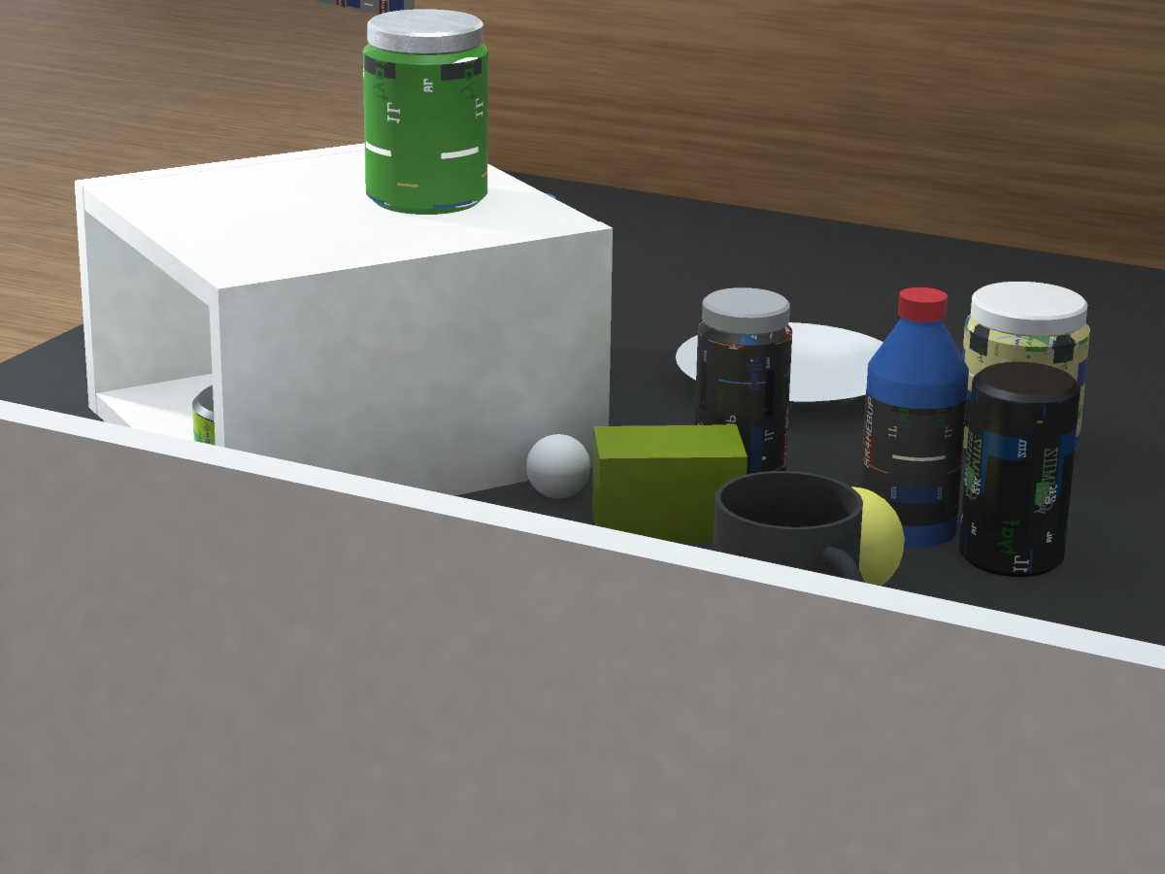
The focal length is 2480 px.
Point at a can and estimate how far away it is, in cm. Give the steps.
Location: (1018, 468)
Edges: (1008, 576), (1028, 362)
Size in pixels = √((1028 - 1008)² + (576 - 362)²) = 215 px
Actual size ≈ 13.4 cm
Depth = focal length × actual size / size in pixels = 2480 × 13.4 / 215 = 154.6 cm
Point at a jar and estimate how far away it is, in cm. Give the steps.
Location: (747, 371)
Edges: (741, 438), (746, 287)
Size in pixels = √((746 - 741)² + (438 - 287)²) = 151 px
Actual size ≈ 10.0 cm
Depth = focal length × actual size / size in pixels = 2480 × 10.0 / 151 = 164.2 cm
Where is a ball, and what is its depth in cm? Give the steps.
Location: (558, 466)
Edges: (526, 466), (589, 466)
Size in pixels = 589 - 526 = 63 px
Actual size ≈ 4.2 cm
Depth = focal length × actual size / size in pixels = 2480 × 4.2 / 63 = 165.3 cm
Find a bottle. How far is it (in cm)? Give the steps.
Location: (916, 420)
Edges: (906, 547), (923, 287)
Size in pixels = √((923 - 906)² + (547 - 287)²) = 261 px
Actual size ≈ 16.7 cm
Depth = focal length × actual size / size in pixels = 2480 × 16.7 / 261 = 158.7 cm
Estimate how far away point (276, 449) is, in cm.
157.7
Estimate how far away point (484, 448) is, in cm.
165.6
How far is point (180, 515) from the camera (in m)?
1.161
